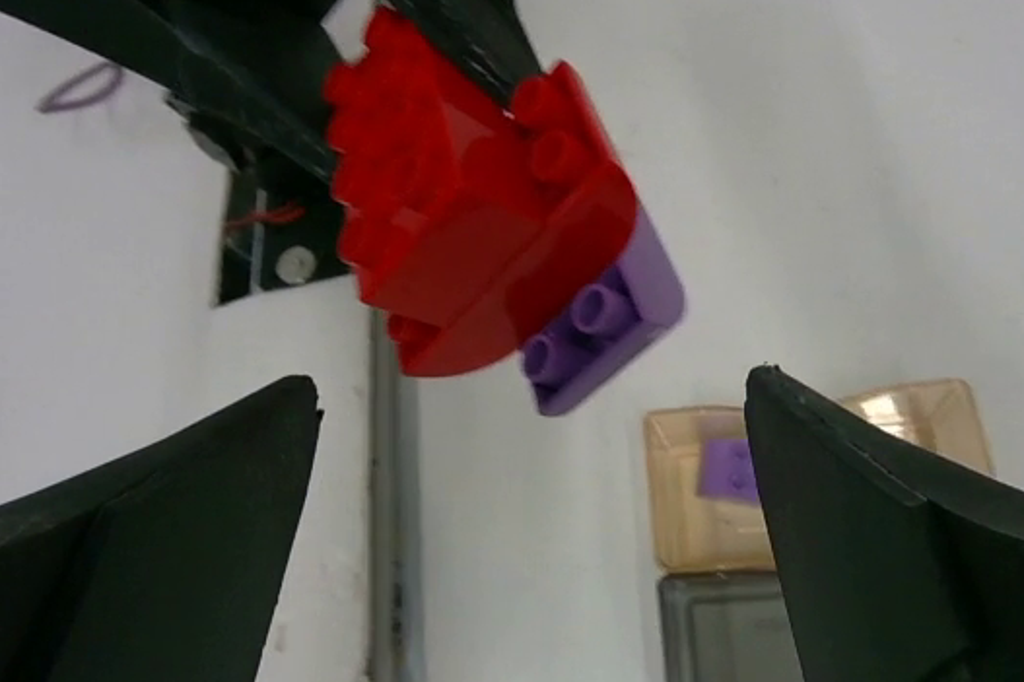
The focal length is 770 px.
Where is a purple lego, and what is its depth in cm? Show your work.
Location: (613, 321)
Edge pixels: (538, 406), (667, 255)
Span in the image = √((667 − 538)² + (406 − 255)²) = 199 px
True span ≈ 4.0 cm
Distance from the camera = focal length × true span / span in the image = 770 × 4.0 / 199 = 15.5 cm
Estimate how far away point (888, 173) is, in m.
0.494
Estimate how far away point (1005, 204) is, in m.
0.467
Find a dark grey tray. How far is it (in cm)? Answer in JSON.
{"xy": [733, 667], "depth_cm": 39.9}
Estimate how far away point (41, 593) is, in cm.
7.0
